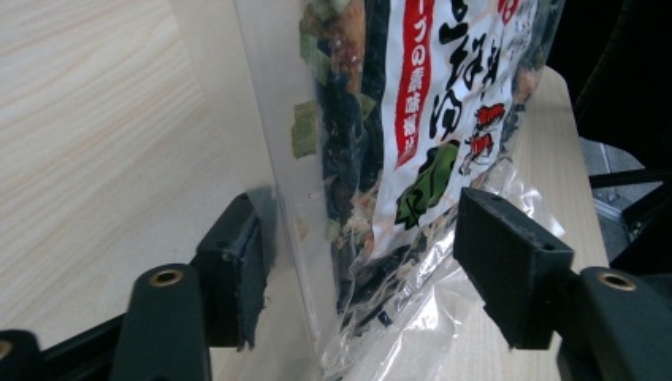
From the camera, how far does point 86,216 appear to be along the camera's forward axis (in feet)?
0.515

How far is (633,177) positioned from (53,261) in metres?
1.546

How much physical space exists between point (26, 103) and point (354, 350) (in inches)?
8.38

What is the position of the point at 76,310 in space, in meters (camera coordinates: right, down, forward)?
(-0.102, 0.047, 0.134)

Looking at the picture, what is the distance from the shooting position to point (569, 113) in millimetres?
346

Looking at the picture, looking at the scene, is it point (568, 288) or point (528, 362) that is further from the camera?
point (528, 362)

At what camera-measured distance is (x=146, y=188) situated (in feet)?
0.570

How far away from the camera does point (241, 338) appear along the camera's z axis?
0.074 meters

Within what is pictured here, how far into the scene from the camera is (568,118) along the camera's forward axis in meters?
0.339

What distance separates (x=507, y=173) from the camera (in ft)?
0.844

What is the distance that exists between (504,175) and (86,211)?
26.1cm

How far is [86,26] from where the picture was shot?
0.773 ft

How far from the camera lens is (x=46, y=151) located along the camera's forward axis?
17.1 cm

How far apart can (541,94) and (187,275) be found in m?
0.394

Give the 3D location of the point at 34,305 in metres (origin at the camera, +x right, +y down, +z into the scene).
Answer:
(-0.116, 0.044, 0.131)

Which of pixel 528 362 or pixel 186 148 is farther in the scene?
pixel 186 148

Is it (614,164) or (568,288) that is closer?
(568,288)
